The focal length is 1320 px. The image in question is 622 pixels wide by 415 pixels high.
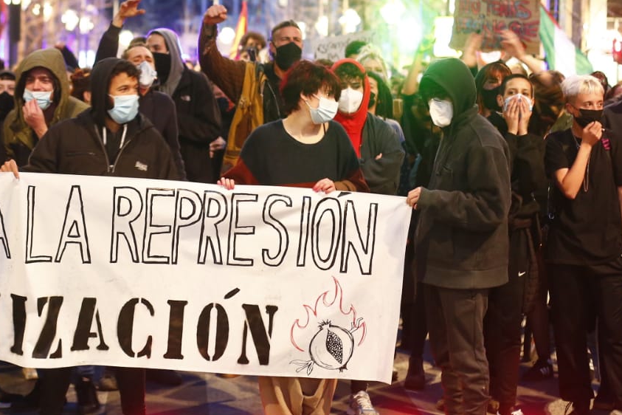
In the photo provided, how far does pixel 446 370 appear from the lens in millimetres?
7167

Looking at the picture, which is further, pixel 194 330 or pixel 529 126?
pixel 529 126

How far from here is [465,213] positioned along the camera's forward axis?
673cm

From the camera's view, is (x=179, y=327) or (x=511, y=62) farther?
(x=511, y=62)

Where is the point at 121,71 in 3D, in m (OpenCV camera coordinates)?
(-0.99, -0.71, 6.84)

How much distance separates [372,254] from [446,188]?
521mm

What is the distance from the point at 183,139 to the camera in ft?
31.6

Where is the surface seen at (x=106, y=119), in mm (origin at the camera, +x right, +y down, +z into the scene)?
(-1081, -462, 6944)

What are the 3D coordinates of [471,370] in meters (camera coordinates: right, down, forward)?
(0.82, 0.84, 6.93)

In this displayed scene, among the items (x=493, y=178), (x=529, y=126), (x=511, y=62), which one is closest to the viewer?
(x=493, y=178)

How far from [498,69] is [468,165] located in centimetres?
194

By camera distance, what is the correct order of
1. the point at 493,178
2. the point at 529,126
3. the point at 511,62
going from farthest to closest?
the point at 511,62, the point at 529,126, the point at 493,178

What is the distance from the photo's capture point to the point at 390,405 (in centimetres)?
830

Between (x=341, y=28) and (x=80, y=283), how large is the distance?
164 ft

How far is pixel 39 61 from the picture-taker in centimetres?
798

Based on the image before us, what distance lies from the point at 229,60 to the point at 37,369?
2765mm

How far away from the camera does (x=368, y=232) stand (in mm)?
7046

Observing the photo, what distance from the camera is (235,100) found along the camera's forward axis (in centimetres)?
971

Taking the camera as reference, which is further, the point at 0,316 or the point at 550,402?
the point at 550,402

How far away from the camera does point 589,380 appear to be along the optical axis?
304 inches

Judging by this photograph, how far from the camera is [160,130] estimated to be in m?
8.32

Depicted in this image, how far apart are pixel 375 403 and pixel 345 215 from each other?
1.80 m

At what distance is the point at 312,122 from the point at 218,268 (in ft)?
3.03
